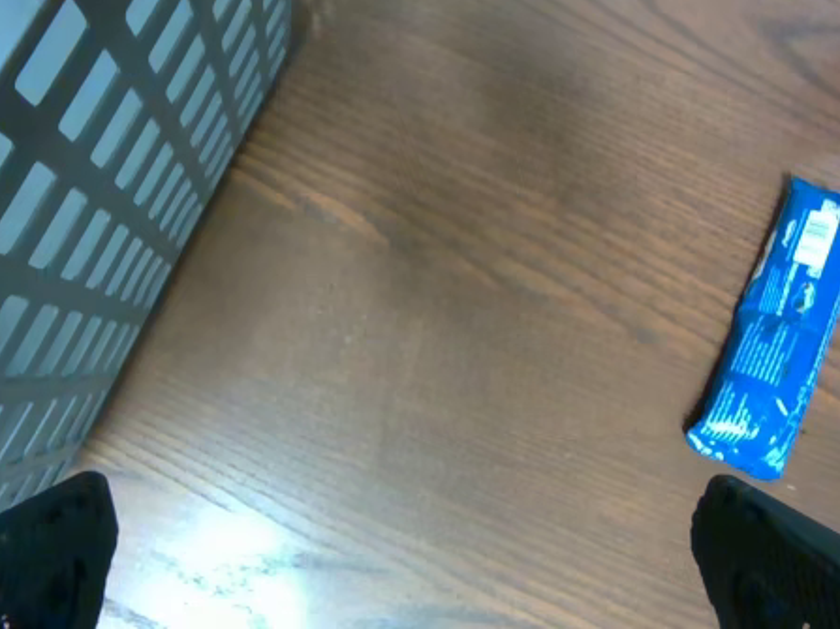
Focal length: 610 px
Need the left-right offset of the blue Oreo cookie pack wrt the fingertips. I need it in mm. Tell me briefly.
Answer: Best guess: 237 mm right.
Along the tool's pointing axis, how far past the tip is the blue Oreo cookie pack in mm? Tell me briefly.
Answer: 259 mm along the approach axis.
